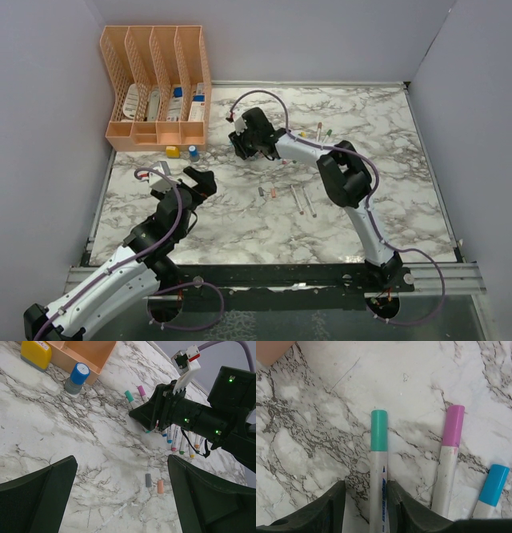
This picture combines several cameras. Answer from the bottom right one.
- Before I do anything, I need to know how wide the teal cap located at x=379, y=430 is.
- 0.012 m
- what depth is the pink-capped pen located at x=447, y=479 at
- 0.142 m
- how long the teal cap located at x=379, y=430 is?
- 0.030 m
